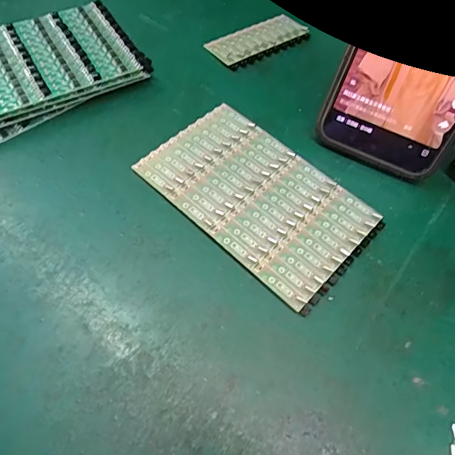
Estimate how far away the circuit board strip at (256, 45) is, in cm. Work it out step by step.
Opposite edges: (215, 57), (300, 24)
Physical span ≈ 7.1 cm
Apparent span = √((300 - 215)² + (57 - 24)²) = 91 px
Focal length ≈ 400 px
Depth = focal length · physical span / apparent span = 400 · 7.1 / 91 = 31.2 cm
